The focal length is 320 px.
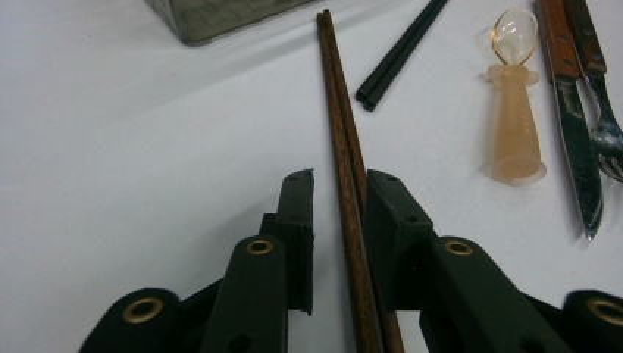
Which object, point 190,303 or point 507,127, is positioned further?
point 507,127

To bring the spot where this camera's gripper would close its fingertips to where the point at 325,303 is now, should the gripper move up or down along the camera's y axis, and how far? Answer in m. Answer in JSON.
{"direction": "down", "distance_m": 0.040}

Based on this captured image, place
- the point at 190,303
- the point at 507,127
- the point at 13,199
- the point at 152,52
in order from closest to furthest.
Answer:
1. the point at 190,303
2. the point at 13,199
3. the point at 507,127
4. the point at 152,52

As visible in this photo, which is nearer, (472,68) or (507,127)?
(507,127)

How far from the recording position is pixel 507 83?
178 mm

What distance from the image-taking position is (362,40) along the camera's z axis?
0.662ft

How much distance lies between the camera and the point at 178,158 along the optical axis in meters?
0.14

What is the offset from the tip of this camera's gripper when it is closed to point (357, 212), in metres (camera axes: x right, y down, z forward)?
(0.010, 0.008, 0.022)

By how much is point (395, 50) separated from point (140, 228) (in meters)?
0.17

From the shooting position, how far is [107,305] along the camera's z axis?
4.37 inches

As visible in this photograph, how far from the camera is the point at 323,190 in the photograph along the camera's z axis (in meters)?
0.14

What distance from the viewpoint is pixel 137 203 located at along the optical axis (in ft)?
0.43

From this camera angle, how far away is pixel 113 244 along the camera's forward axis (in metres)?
0.12

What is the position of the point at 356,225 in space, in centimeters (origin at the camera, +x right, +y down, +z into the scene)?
(1.8, 2.0, 13.2)

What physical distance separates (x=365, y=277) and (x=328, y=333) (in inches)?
0.93

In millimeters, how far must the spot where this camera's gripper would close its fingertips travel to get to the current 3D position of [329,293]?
37

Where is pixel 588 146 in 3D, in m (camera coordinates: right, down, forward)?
(0.143, -0.016, 0.163)

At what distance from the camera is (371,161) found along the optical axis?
154 mm

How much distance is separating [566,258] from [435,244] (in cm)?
10.7

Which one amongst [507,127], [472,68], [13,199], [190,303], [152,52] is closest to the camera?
[190,303]

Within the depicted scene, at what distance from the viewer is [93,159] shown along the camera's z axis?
140 mm

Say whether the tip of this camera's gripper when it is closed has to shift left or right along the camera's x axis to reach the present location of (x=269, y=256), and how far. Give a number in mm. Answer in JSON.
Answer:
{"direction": "left", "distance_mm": 19}

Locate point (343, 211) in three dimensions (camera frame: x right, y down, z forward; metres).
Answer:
(0.013, 0.014, 0.134)

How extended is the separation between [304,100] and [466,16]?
0.15 metres

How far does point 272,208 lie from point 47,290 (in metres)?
0.09

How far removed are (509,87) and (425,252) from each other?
146mm
